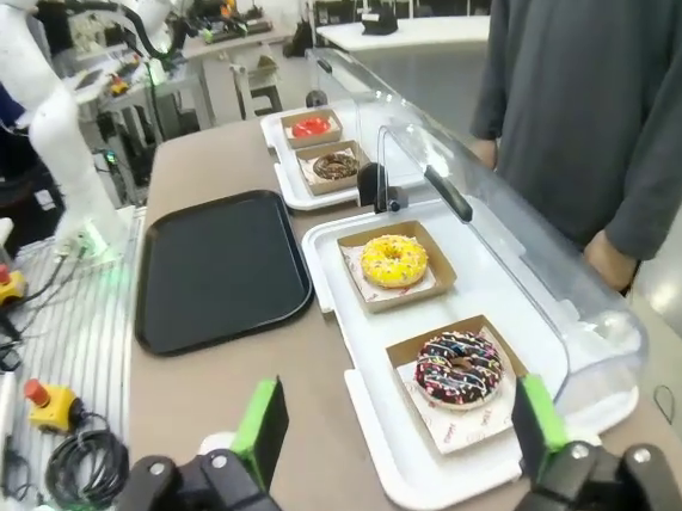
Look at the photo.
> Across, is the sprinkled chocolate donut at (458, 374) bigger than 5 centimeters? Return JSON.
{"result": true}
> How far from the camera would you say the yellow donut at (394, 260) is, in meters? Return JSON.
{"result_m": 0.575}
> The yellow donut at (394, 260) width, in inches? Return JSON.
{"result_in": 3.5}
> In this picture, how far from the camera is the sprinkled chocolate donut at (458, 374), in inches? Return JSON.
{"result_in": 17.2}
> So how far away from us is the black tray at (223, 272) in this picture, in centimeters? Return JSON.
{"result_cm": 63.1}
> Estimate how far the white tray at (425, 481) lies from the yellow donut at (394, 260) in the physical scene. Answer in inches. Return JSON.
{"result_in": 11.5}
